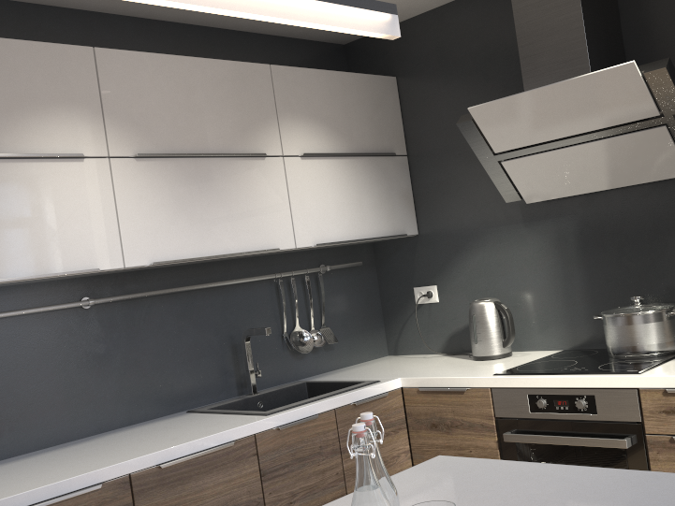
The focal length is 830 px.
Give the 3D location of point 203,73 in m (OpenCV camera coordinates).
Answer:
(-0.53, -0.71, 3.30)

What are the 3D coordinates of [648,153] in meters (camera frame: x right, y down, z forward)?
(1.17, -0.37, 3.11)

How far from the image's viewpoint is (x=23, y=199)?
2728 mm

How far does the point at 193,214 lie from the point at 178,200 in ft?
0.27

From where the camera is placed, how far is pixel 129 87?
305 centimetres

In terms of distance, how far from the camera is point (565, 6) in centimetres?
312

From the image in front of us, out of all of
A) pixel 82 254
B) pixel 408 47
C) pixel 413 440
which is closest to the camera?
pixel 82 254

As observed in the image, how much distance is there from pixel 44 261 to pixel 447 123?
6.59 ft

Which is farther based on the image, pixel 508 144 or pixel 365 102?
pixel 365 102

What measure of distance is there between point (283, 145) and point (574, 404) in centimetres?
159

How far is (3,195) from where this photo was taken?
2682 mm

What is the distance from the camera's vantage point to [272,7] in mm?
1289

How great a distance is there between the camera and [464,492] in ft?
5.65

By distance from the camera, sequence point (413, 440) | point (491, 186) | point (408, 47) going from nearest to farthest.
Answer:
point (413, 440), point (491, 186), point (408, 47)

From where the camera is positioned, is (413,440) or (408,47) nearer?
(413,440)

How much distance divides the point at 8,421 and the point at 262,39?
6.79 feet

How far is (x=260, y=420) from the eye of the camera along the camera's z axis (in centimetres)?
295

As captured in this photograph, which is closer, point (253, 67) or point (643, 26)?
point (643, 26)

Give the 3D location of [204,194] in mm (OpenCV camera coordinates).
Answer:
(-515, -229, 3236)

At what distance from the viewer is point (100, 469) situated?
98.8 inches

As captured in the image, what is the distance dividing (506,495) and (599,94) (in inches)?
72.2

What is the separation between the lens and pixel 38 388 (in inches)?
119

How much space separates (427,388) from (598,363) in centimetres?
69
